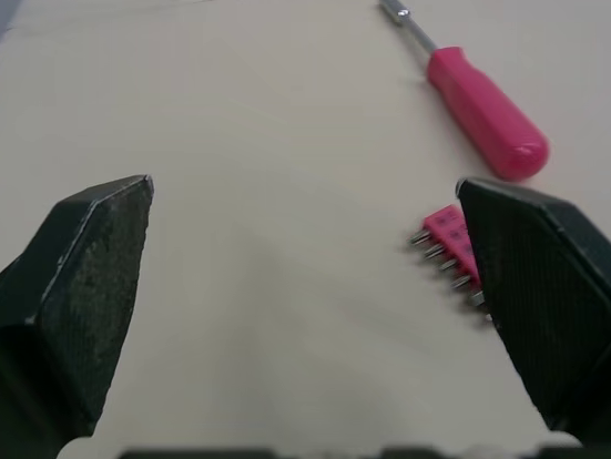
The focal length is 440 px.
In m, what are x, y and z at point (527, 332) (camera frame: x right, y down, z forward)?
(0.037, 0.017, 0.074)

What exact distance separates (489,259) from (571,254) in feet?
0.074

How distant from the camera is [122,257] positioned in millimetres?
77

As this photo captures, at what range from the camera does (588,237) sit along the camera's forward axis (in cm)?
6.5

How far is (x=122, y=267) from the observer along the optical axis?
0.253 feet

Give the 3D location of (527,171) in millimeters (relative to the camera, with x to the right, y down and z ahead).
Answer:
(95, -25, 186)

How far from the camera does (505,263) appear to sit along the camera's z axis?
8.0 centimetres

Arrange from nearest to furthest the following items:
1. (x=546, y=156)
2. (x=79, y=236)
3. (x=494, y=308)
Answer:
1. (x=79, y=236)
2. (x=494, y=308)
3. (x=546, y=156)

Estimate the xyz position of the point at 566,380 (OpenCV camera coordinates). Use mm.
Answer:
(39, 23, 66)

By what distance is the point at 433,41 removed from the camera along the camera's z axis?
0.889 ft

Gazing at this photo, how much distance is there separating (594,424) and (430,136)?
169mm

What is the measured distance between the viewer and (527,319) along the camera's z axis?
0.241 ft

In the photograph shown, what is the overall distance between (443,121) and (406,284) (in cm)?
10.0

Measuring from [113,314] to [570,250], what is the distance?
0.239ft

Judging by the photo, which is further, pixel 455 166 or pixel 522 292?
pixel 455 166

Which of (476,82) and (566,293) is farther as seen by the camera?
(476,82)

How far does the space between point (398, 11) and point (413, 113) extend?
109mm

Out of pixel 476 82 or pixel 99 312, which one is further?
pixel 476 82

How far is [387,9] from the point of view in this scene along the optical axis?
30.2 centimetres

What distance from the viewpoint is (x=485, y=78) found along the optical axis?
21.9 centimetres

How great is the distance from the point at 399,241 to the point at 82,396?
136 millimetres

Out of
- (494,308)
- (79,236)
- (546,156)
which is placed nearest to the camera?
(79,236)

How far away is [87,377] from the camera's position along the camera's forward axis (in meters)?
0.063
